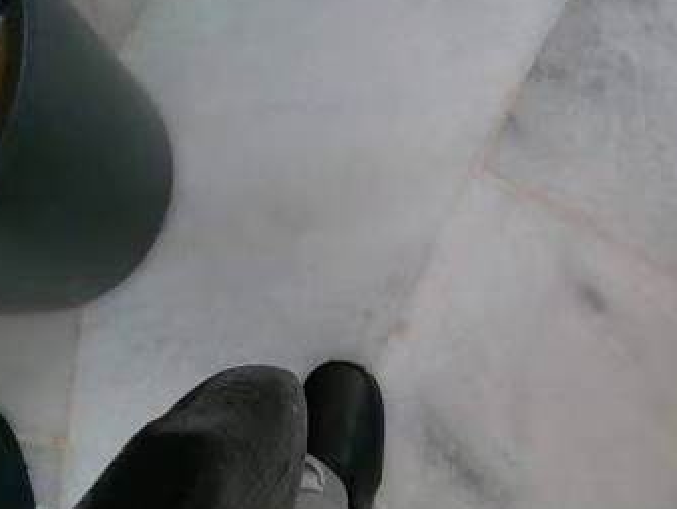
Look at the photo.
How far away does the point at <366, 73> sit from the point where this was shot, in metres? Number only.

0.711

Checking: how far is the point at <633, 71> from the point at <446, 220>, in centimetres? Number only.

20.3

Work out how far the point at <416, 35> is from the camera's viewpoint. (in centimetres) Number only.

70.8

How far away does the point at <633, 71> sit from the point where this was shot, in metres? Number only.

0.682

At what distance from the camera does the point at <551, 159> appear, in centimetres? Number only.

68.7

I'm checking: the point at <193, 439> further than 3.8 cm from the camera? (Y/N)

Y

